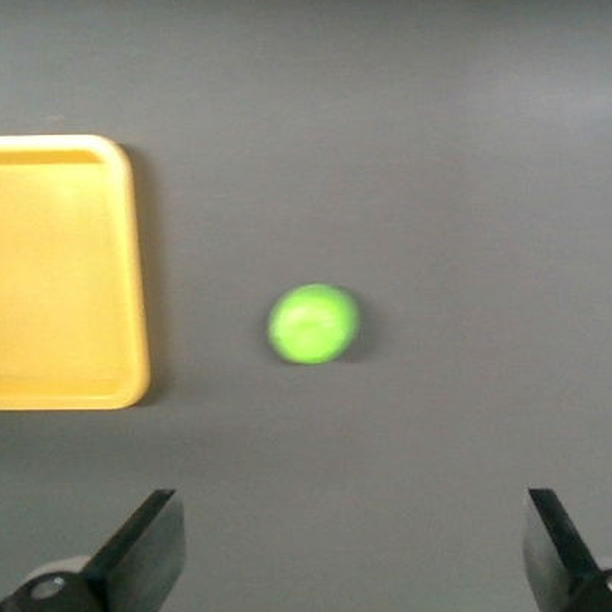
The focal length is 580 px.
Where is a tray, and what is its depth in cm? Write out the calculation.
Position in the image: (21, 299)
Edges: (20, 137), (22, 409)
Size in the image = √((22 - 20)² + (409 - 137)²) = 272 px
Actual size ≈ 26.1 cm
Distance from the camera = focal length × actual size / size in the image = 580 × 26.1 / 272 = 55.7 cm
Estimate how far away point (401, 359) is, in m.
0.588
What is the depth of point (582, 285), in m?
0.573
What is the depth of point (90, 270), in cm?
57.5
